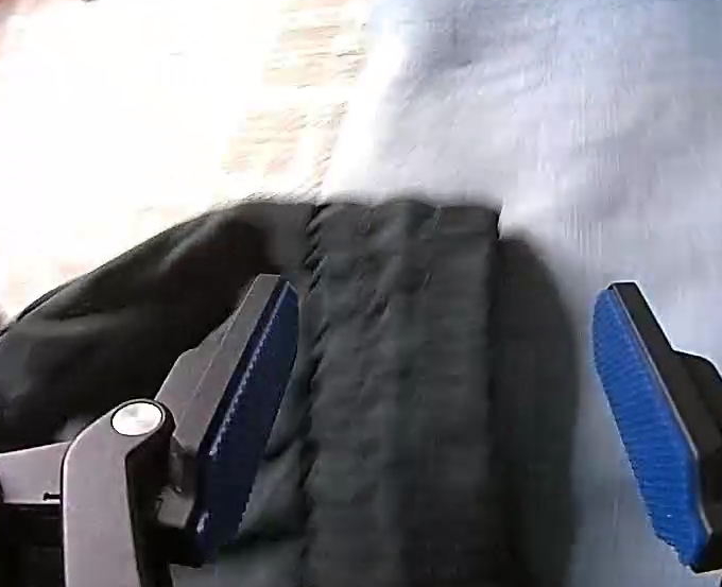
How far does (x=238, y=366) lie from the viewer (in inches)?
3.77

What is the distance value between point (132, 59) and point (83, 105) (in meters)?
0.039

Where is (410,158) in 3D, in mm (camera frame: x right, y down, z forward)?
(14, -38, 181)

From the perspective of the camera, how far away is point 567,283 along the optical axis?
14.4cm

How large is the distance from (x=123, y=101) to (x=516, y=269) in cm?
23.9

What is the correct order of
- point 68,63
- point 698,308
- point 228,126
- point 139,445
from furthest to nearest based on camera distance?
point 68,63
point 228,126
point 698,308
point 139,445

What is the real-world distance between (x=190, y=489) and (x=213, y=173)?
0.195m

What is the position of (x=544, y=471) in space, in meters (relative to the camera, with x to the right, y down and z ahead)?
(0.038, 0.039, 0.132)

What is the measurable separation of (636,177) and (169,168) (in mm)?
196

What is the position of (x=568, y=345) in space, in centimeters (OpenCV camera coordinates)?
(4.5, 1.3, 13.9)

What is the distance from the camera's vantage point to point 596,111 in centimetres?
15.2

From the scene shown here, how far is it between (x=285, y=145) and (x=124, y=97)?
125 millimetres

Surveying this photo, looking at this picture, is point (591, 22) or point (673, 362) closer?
point (673, 362)

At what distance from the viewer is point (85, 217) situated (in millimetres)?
290

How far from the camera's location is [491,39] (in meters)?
0.176

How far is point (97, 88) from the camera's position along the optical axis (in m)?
0.326

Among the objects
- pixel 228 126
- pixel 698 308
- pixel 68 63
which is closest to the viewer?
pixel 698 308

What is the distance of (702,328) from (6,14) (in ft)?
1.774

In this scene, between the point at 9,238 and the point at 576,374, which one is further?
the point at 9,238

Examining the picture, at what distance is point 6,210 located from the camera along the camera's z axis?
33.2cm

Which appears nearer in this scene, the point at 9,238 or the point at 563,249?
the point at 563,249

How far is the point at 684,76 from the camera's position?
0.459ft

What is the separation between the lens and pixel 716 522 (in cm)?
6.7
